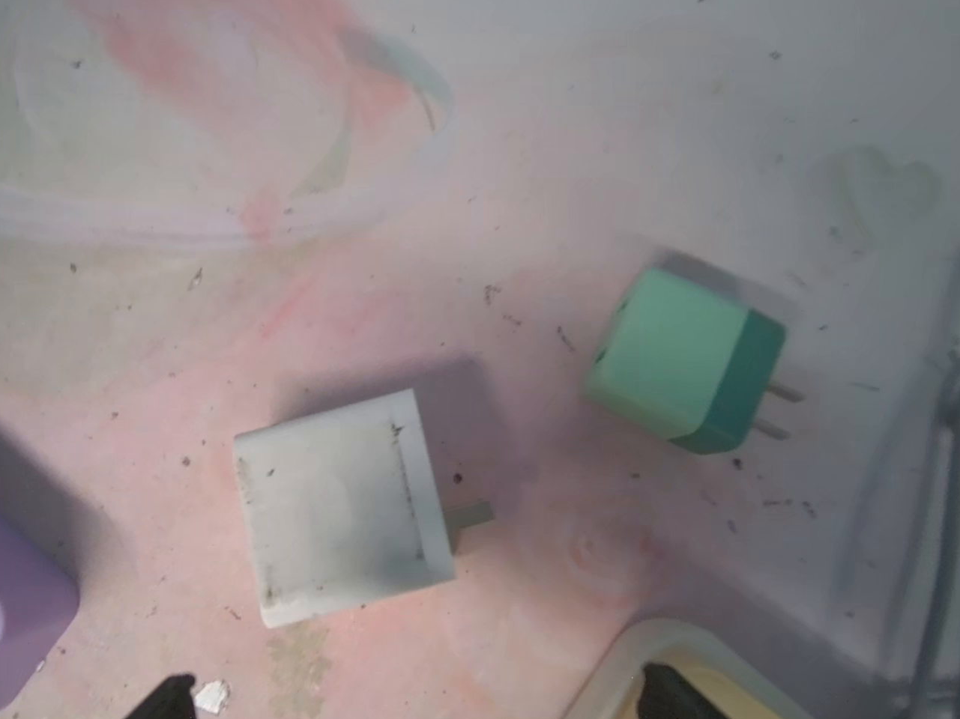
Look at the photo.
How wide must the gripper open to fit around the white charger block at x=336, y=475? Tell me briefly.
About 5.7 cm, judging by the image.
